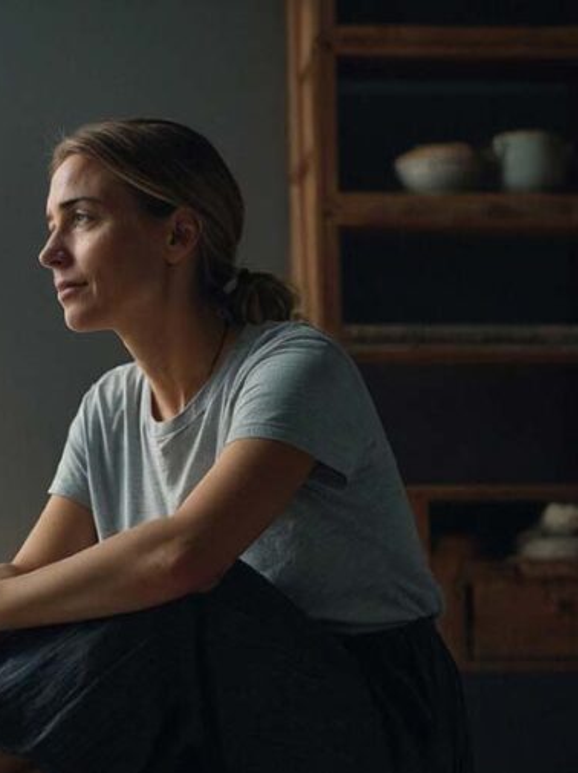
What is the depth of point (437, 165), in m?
3.82
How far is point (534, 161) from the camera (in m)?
3.83
